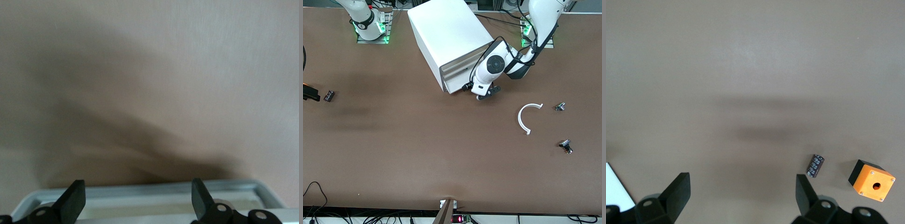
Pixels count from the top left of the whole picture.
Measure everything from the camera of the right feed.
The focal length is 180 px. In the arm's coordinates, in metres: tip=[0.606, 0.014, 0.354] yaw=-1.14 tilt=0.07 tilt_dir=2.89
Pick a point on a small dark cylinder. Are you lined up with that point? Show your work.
Small dark cylinder: pixel (817, 165)
Spot straight below the gripper: (757, 112)
Gap right in the image ≈ 0.168 m
Gap up in the image ≈ -0.152 m
Image right, in the arm's axes = (cos(yaw), sin(yaw)) = (cos(-1.14), sin(-1.14)) = (0.418, -0.909)
Image up, in the arm's axes = (-sin(yaw), cos(yaw)) = (0.909, 0.418)
Move = gap right * image right + gap up * image up = 0.168 * (0.418, -0.909) + (-0.152) * (0.909, 0.418) = (-0.068, -0.216) m
New position = tip + move = (0.606, 0.014) + (-0.068, -0.216) = (0.538, -0.202) m
Length of the move = sqrt((-0.068)^2 + (-0.216)^2) = 0.226 m
Lined up (within 0.02 m)? 0.226 >= 0.02, so no
